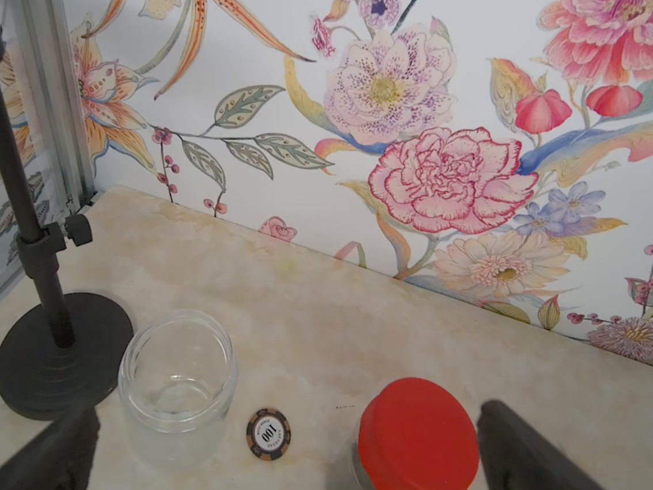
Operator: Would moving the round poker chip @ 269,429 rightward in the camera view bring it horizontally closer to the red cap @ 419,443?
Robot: Yes.
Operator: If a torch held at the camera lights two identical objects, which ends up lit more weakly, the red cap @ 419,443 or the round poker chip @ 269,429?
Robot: The round poker chip.
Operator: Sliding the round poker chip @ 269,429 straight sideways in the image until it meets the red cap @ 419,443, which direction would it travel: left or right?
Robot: Right.
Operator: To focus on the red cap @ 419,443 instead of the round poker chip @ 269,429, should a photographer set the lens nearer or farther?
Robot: Nearer.
